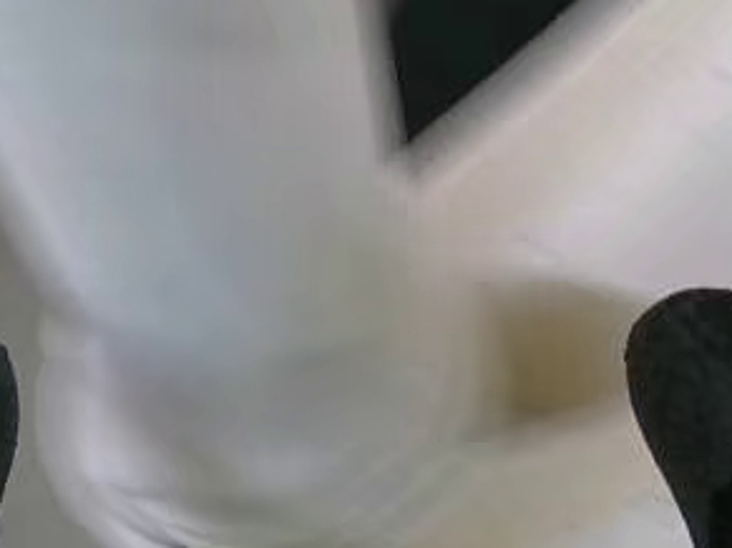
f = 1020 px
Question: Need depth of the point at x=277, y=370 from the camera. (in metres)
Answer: Roughly 0.105 m from the viewpoint.

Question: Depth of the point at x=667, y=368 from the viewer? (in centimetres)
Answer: That's 9.6 cm.

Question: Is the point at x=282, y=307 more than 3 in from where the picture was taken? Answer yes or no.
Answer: yes

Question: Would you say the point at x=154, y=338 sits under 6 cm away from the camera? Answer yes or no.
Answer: no

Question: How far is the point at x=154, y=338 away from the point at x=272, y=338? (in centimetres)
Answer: Approximately 1.2 cm.

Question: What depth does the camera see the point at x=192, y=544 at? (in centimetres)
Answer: Approximately 11.4 cm.

